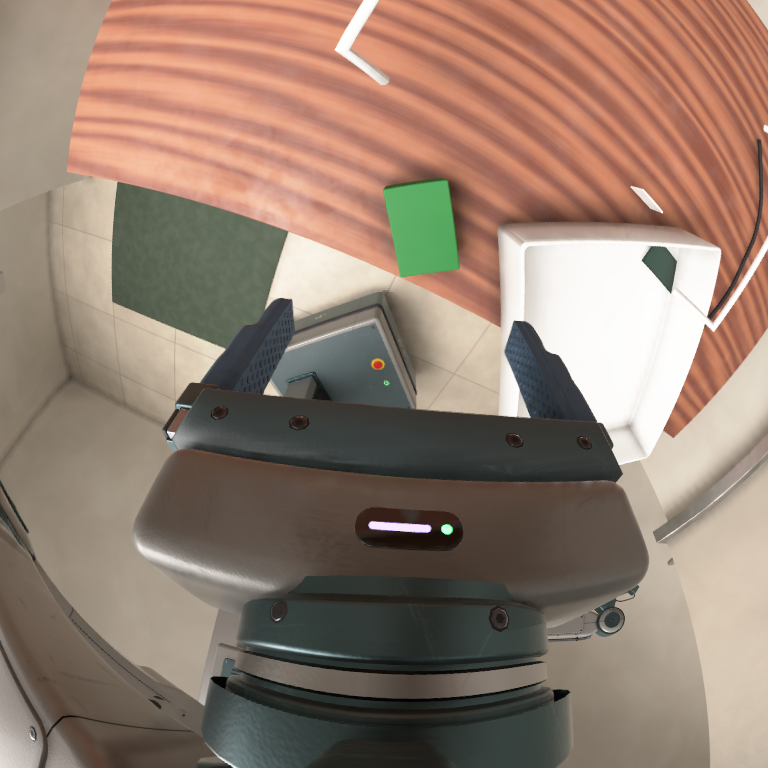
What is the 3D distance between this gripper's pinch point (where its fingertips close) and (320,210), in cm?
34.9

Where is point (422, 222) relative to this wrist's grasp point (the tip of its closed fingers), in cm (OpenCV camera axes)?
(3.8, -16.9, 20.7)

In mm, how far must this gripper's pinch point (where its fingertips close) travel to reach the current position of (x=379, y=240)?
333

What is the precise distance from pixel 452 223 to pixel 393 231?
0.074 meters

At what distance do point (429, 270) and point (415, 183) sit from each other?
0.116 m

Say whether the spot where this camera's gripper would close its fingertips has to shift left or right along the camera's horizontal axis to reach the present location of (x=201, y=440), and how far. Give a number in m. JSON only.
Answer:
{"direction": "left", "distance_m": 0.051}

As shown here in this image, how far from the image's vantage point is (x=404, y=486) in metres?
0.061

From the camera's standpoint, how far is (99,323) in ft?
4.538

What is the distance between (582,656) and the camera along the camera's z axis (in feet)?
4.382

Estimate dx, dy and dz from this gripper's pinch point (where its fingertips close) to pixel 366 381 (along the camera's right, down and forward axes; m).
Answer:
(-0.075, 0.021, 1.059)

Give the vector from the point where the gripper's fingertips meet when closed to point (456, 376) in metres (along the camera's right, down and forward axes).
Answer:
(0.329, -0.005, 1.345)

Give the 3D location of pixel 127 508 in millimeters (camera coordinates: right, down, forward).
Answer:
(-1463, 710, 1374)

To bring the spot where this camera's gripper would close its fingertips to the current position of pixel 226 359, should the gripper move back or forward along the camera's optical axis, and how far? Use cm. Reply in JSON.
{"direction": "back", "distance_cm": 5.1}

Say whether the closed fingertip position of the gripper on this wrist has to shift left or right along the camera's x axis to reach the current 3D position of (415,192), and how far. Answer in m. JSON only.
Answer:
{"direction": "right", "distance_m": 0.028}

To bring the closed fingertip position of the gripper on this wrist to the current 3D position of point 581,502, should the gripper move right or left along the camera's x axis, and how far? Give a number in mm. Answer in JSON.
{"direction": "right", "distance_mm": 33}

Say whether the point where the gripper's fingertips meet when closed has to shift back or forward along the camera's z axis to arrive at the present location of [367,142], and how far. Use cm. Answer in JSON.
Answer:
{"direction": "forward", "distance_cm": 19.2}

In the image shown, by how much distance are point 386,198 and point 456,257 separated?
0.382 feet

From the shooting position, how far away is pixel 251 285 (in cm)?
125.3

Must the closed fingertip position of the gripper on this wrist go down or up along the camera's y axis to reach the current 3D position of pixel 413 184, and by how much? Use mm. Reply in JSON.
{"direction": "up", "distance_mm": 207}

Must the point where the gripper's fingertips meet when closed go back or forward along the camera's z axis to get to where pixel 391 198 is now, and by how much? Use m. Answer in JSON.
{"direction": "forward", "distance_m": 0.190}
